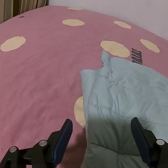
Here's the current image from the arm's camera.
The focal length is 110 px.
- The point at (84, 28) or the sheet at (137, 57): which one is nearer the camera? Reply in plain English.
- The nearer one is the sheet at (137, 57).
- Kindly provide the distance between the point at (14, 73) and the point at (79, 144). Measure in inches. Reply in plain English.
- roughly 8.4 inches
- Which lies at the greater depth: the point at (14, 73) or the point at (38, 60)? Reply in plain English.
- The point at (38, 60) is the more distant one.
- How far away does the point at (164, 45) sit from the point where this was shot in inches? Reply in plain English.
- The camera is 19.7 inches from the point at (164, 45).
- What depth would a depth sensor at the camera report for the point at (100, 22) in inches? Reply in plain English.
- It's about 20.7 inches away.
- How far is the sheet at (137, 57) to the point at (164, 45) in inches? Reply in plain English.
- I'd say 13.2 inches.
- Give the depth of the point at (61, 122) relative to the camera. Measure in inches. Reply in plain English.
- Roughly 6.8 inches.
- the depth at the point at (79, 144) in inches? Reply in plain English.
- Estimated at 6.1 inches.
